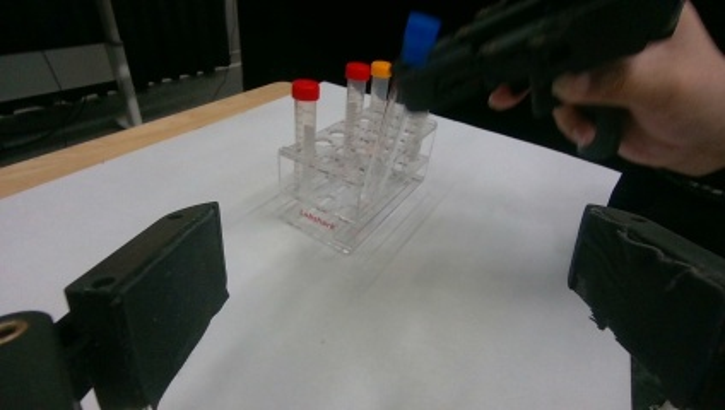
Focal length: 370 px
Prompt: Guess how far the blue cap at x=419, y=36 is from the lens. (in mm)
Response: 181 mm

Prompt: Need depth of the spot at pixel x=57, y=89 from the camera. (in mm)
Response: 1443 mm

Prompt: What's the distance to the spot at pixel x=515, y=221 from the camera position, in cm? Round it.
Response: 38 cm

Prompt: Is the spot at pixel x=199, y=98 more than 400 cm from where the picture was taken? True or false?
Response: false

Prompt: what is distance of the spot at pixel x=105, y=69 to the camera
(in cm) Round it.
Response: 154 cm

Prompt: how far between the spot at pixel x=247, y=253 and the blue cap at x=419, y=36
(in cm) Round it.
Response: 21 cm

